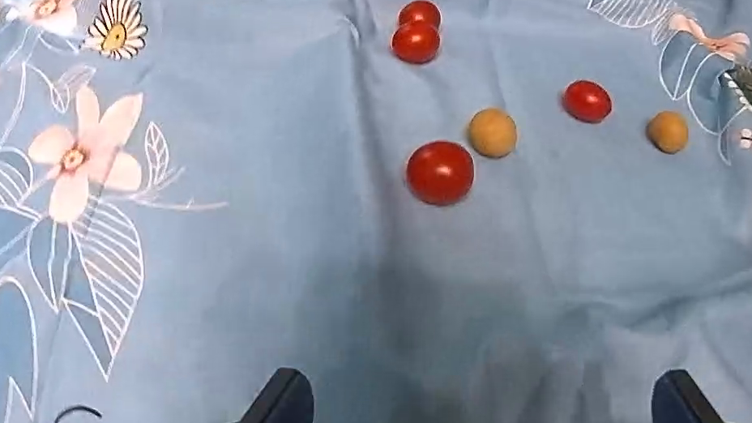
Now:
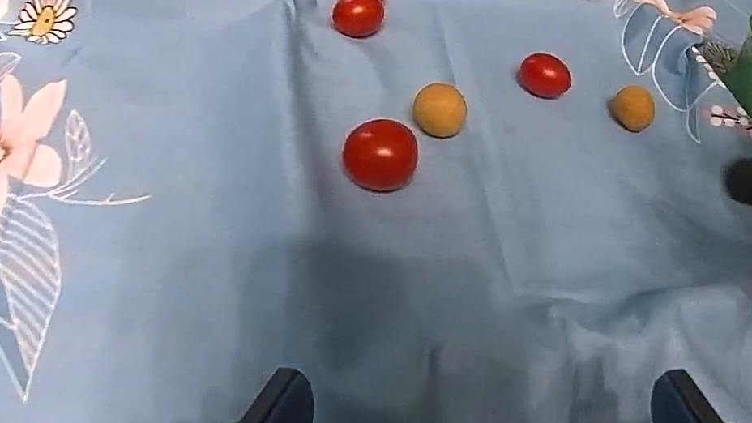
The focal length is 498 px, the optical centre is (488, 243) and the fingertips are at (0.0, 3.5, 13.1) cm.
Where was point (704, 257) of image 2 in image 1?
[730, 270]
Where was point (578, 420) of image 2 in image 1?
[612, 410]
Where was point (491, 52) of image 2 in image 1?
[538, 79]
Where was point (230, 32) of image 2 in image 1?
[297, 57]
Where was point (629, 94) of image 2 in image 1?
[665, 119]
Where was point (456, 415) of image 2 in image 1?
[504, 398]
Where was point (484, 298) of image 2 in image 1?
[530, 300]
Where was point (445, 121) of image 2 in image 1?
[498, 143]
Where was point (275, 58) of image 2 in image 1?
[342, 83]
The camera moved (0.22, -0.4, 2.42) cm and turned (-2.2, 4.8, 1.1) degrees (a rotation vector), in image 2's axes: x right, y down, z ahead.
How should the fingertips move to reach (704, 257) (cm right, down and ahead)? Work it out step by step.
Same point in image 1: (730, 270)
Lens distortion: too large to triangulate
Estimated depth ≈ 24.2 cm
Right of the camera ≈ 11.2 cm
Down from the camera ≈ 0.7 cm
From the fingertips = (right, down, depth) − fingertips = (11.2, 0.7, 24.2) − (0.0, 3.5, 13.1) = (11.2, -2.8, 11.1) cm
Between the fingers? no
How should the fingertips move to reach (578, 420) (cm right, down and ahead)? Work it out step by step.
Same point in image 1: (612, 410)
Lens distortion: small
With the camera's turn undone = (612, 410) rotated by (2.2, -4.8, -1.1) degrees = (570, 384)
Parallax in y = 384 − 420 = -36 px
Pixels from centre = 384 − 243 = 141 px
Depth = (focal length × move down − pixels from centre × move ahead) ÷ parallax = (498 × (-0.4) − 141 × 2.42) ÷ (-36) = (-199.2 − 341.22) ÷ (-36) = -540.42 ÷ (-36) = 15.0 cm
Right of the camera ≈ 2.9 cm
Down from the camera ≈ 5.7 cm
From the fingertips = (right, down, depth) − fingertips = (2.9, 5.7, 15.0) − (0.0, 3.5, 13.1) = (2.9, 2.2, 1.9) cm
Between the fingers? no
